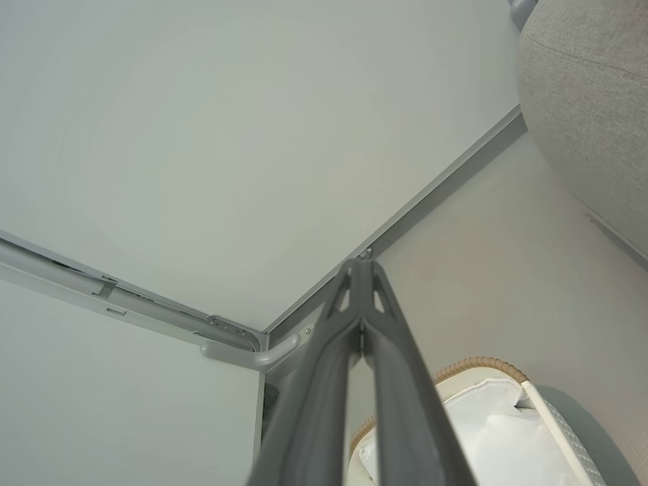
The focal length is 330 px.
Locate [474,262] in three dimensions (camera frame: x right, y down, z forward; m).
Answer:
(0.289, 0.039, 0.610)

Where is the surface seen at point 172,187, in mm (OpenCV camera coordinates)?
(-298, -109, 675)

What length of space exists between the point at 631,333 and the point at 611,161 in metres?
0.28

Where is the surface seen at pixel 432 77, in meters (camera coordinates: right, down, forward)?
(0.193, -0.295, 0.568)

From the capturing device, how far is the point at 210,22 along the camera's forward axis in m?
0.50

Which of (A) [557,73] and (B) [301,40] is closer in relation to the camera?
(A) [557,73]

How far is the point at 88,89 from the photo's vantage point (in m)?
0.54

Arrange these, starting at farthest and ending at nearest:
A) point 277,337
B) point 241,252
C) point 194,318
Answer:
point 277,337
point 194,318
point 241,252

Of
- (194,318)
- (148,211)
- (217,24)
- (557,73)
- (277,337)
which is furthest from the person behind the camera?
(277,337)

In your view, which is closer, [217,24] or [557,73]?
[557,73]

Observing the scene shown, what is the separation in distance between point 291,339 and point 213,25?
65.9 centimetres

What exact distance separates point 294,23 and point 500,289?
21.59 inches

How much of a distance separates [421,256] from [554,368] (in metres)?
0.35

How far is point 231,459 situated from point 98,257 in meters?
0.53

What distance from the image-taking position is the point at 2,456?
48.7cm

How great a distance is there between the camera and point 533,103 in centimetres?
31.0

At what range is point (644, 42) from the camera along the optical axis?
0.18 metres

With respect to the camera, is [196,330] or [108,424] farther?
[196,330]

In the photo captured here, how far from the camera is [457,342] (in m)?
0.56

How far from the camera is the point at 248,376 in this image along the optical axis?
84.1cm

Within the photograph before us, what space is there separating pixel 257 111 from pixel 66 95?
30.1 cm

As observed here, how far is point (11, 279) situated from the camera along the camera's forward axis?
64.0 centimetres

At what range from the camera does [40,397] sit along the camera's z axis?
22.18 inches
